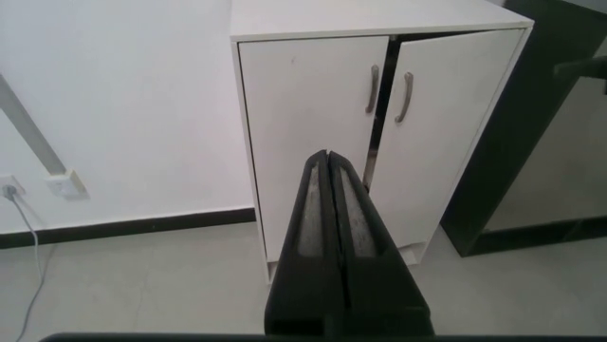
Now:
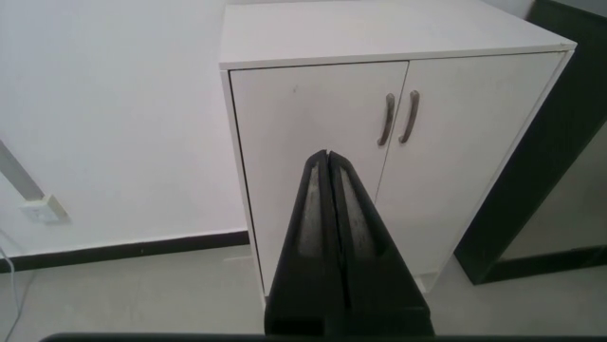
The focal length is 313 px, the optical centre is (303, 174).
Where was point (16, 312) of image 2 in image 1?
[40, 279]
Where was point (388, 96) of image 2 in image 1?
[372, 68]
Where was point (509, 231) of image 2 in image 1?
[491, 201]
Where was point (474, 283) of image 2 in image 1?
[461, 255]
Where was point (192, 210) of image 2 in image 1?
[200, 187]
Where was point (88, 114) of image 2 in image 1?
[109, 93]
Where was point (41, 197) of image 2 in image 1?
[63, 171]
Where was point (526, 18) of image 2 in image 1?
[502, 4]
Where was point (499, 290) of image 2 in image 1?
[485, 261]
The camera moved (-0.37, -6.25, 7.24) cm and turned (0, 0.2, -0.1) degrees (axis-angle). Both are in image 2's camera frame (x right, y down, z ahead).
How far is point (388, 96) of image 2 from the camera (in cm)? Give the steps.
Match in image 1: (372, 68)
Lens distortion: small
Corrected for the turn = (372, 68) rotated by (0, -0.2, 0.1) degrees = (371, 68)
Parallax in y = 68 - 96 = -28 px
Pixels from centre = 68 - 174 = -106 px
Depth = (focal length * move down - pixels from centre * move ahead) / parallax = (313 * (-6.25) - (-106) * 7.24) / (-28) = (-1956.25 - (-767.44)) / (-28) = -1188.81 / (-28) = 42.5 cm
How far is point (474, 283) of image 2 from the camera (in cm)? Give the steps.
Match in image 1: (461, 255)
Lens distortion: small
Corrected for the turn = (461, 255) rotated by (0, -0.2, 0.1) degrees = (459, 255)
Parallax in y = 255 - 283 = -28 px
Pixels from centre = 255 - 174 = 81 px
Depth = (focal length * move down - pixels from centre * move ahead) / parallax = (313 * (-6.25) - 81 * 7.24) / (-28) = (-1956.25 - 586.44) / (-28) = -2542.69 / (-28) = 90.8 cm
